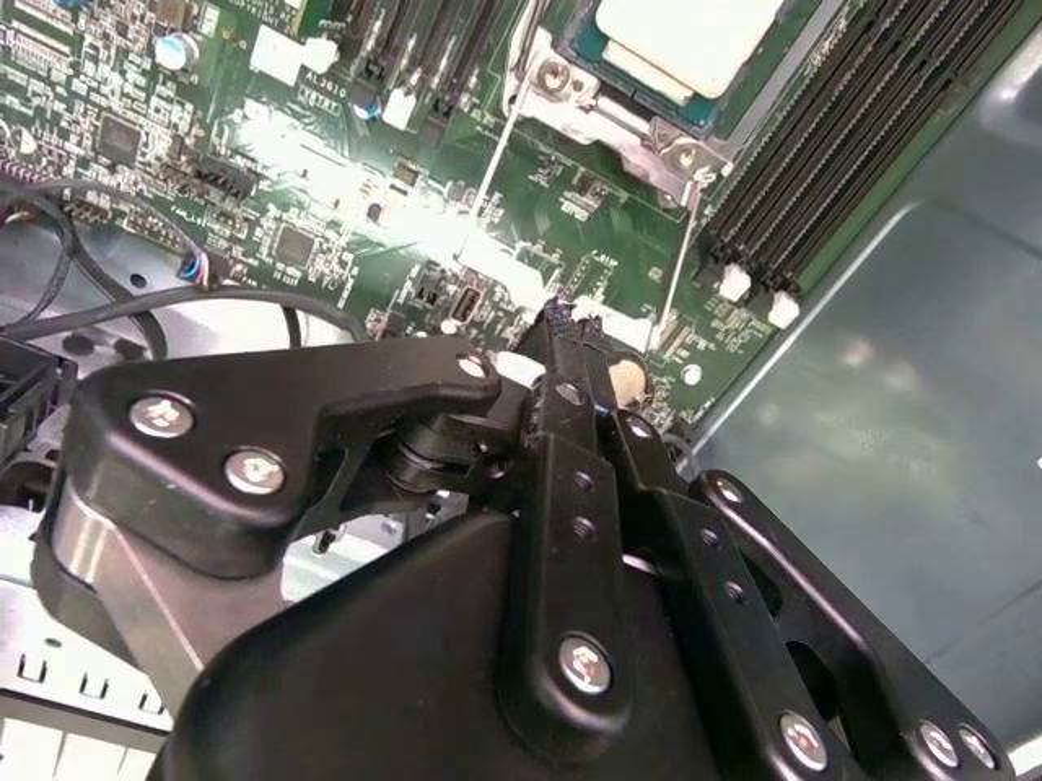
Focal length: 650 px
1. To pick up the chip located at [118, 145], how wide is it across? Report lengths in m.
Maybe 0.012 m.
